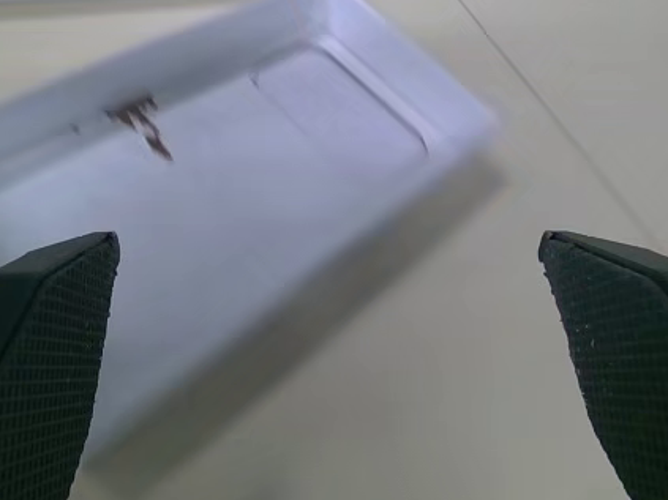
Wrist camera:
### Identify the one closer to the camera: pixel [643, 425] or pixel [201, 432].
pixel [643, 425]

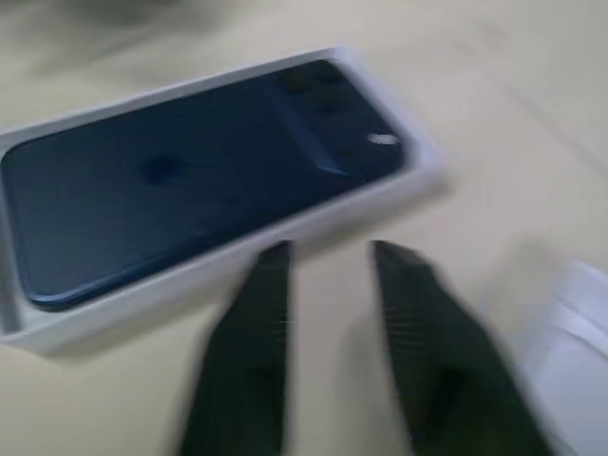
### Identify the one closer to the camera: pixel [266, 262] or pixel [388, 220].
pixel [266, 262]

